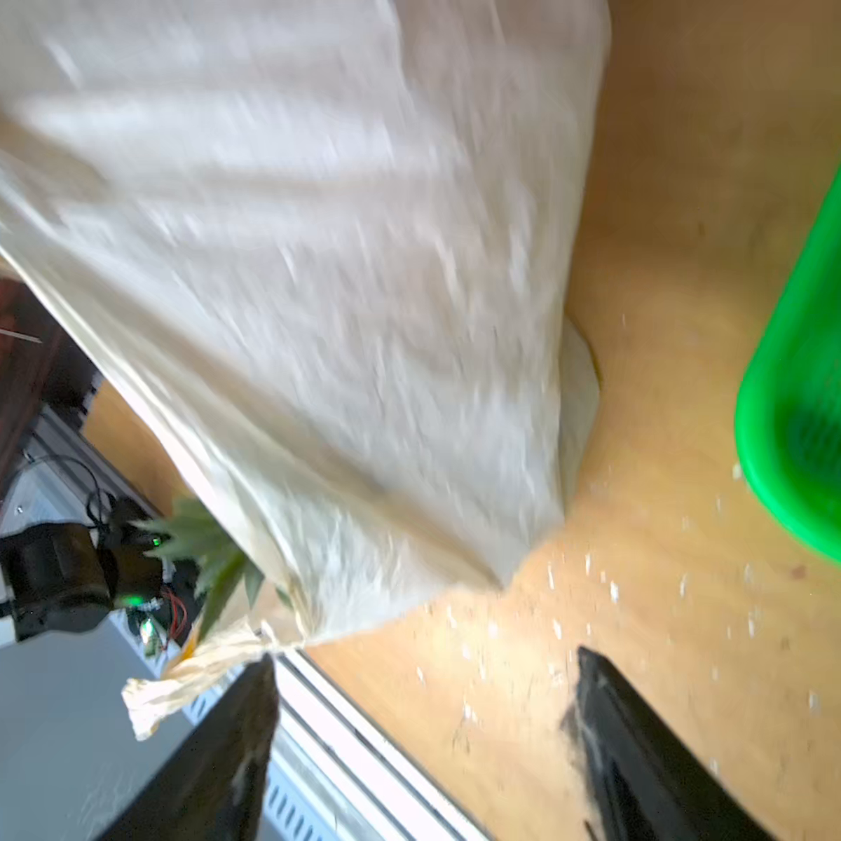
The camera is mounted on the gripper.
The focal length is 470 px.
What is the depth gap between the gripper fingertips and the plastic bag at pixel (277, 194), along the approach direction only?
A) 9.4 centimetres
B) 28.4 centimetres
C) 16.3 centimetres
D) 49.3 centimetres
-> A
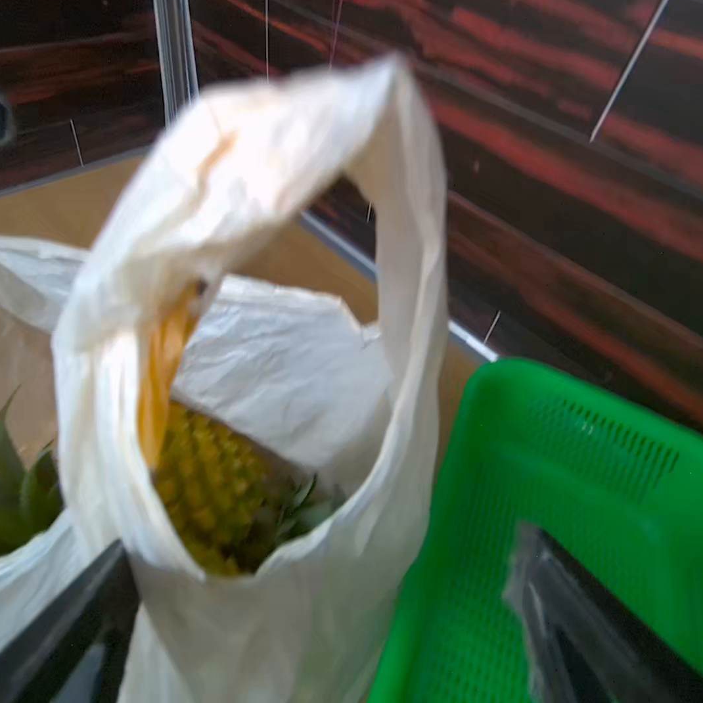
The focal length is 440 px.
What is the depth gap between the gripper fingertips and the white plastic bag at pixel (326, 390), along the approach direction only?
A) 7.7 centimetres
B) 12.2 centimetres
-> B
